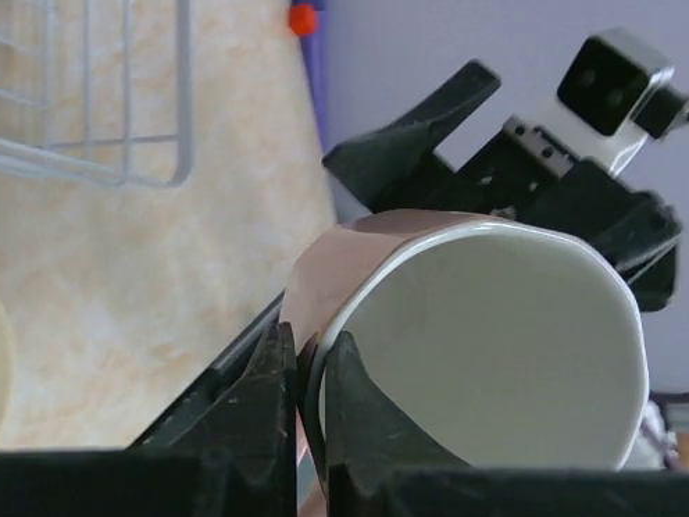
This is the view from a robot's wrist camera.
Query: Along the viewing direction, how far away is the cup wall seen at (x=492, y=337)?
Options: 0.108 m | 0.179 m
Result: 0.179 m
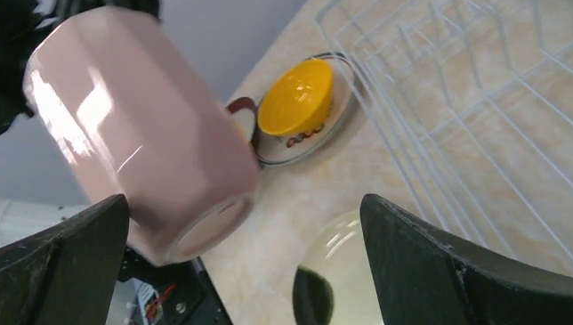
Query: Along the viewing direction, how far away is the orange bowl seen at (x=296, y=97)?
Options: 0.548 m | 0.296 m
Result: 0.548 m
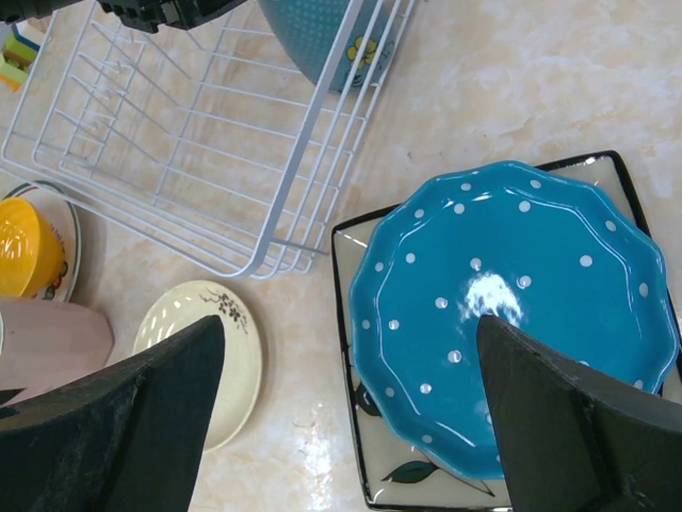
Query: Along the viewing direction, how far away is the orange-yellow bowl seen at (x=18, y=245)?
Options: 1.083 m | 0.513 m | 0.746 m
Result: 0.513 m
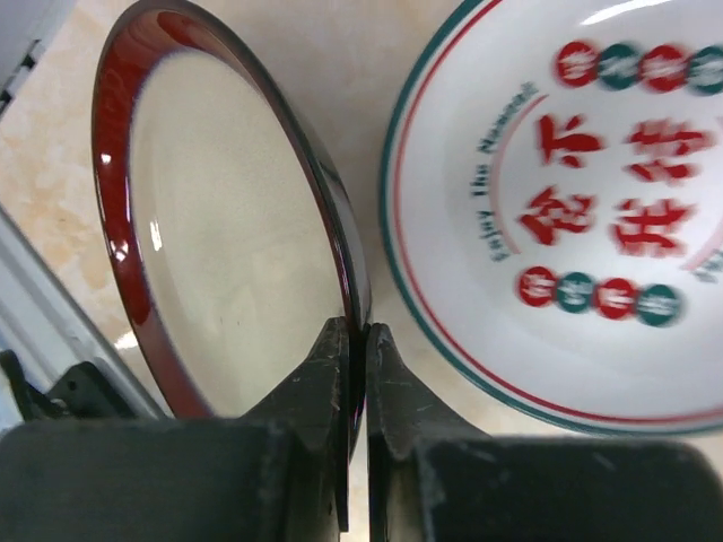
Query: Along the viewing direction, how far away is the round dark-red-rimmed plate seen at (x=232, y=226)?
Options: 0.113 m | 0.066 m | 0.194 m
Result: 0.194 m
